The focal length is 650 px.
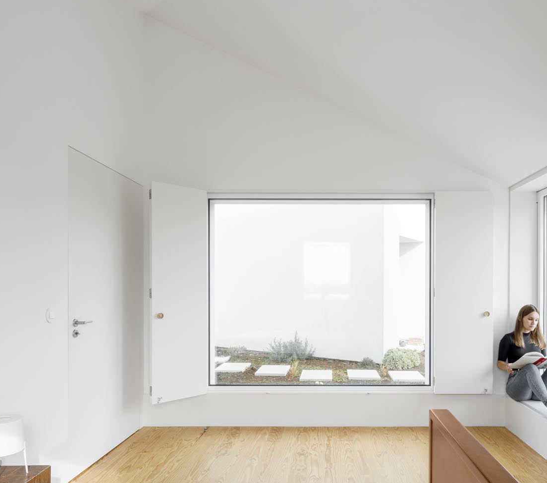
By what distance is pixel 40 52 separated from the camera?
11.7ft

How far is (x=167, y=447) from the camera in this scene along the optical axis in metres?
4.87

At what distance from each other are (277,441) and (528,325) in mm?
2057

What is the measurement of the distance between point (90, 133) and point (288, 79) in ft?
5.79

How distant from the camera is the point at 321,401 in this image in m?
5.39

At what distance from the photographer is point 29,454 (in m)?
3.56

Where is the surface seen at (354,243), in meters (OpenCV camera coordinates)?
(0.68, 0.01, 5.48)

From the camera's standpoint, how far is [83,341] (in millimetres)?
4183

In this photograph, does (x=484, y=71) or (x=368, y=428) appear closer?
(x=484, y=71)

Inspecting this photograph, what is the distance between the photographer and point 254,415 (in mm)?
5402

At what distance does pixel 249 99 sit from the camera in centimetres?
536

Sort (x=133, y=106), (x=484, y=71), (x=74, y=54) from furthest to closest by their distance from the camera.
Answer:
(x=133, y=106), (x=74, y=54), (x=484, y=71)

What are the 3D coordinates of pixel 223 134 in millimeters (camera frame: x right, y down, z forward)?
(-411, -891, 5380)

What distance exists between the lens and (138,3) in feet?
16.0

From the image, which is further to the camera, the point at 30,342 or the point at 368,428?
the point at 368,428

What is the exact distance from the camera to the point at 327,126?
5.32 meters

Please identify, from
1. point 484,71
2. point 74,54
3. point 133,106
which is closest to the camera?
point 484,71

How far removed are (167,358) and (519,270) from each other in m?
2.88

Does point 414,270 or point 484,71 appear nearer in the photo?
point 484,71

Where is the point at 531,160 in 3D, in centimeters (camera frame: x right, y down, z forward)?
(174, -55, 426)

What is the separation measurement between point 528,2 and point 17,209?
257 centimetres

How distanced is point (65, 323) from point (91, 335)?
0.45 m

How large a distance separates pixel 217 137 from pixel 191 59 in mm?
700
